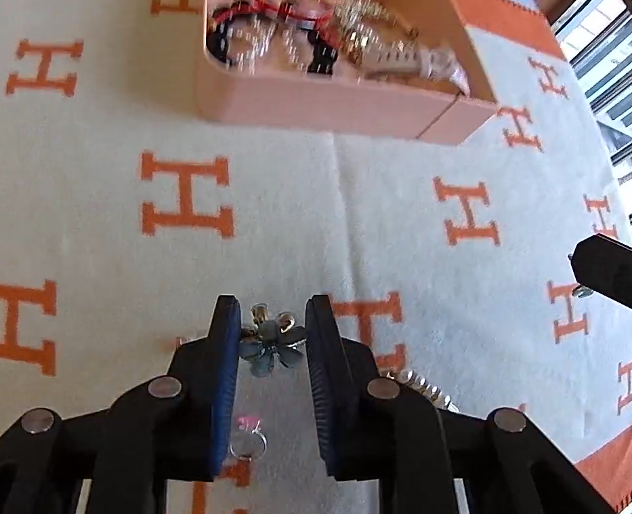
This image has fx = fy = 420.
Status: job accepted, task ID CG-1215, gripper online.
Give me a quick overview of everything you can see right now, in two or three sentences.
My black gripper fingers are on either side of a flower-shaped piece of jewelry, above a white cloth patterned with orange letter H's. A ring with a pink top and a beaded item lie nearby, and a pink box holding more jewelry sits at the top of the view. Part of another dark object shows at the right edge, with a bright window area in the upper right corner.
What's the distance to the pink tray at pixel x=336, y=97 from the camera position?
roughly 8.1 in
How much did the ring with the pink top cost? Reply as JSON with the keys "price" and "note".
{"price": null, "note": "The photo doesn't show what the ring cost, so I can't tell."}
Quick sanity check: the blue flower charm at pixel x=271, y=349 more than 10 in out from the camera? (yes/no)
no
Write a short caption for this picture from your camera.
A robot gripper reaches for a flower-shaped trinket on a cloth patterned with orange H's.
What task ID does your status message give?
The task ID is CG-1215.
Along the viewing direction, how far away is the blanket at pixel x=106, y=123?
roughly 7.7 in
Need to know the nearer one: the spot at pixel x=98, y=300 or the spot at pixel x=351, y=303.
the spot at pixel x=98, y=300
